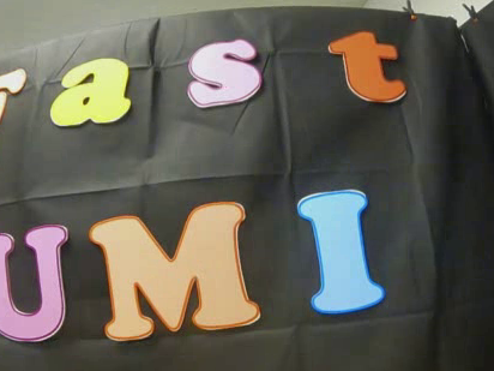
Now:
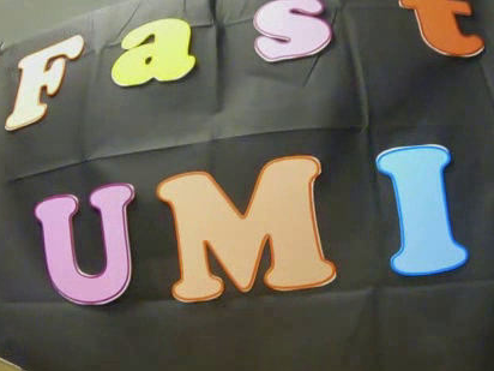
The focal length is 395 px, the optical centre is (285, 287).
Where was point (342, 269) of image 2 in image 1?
[266, 309]
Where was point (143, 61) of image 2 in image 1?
[81, 102]
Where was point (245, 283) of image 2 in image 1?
[174, 323]
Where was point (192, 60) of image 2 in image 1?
[127, 103]
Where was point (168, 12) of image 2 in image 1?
[109, 51]
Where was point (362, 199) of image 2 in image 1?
[284, 243]
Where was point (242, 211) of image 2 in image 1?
[171, 255]
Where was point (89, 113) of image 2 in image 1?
[27, 152]
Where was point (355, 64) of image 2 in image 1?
[281, 111]
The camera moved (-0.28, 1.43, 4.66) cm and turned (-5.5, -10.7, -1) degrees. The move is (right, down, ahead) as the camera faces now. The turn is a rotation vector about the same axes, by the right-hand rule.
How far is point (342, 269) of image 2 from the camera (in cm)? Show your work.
In image 1: (266, 309)
Lens distortion: small
With the camera's turn undone = (266, 309) rotated by (5.5, 10.7, 1) degrees = (340, 271)
Parallax in x = 340 - 342 = -2 px, too small to triangulate
Depth: about 80.5 cm
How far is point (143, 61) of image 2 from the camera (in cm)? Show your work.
In image 1: (81, 102)
Lens distortion: too large to triangulate
Depth: about 80.5 cm
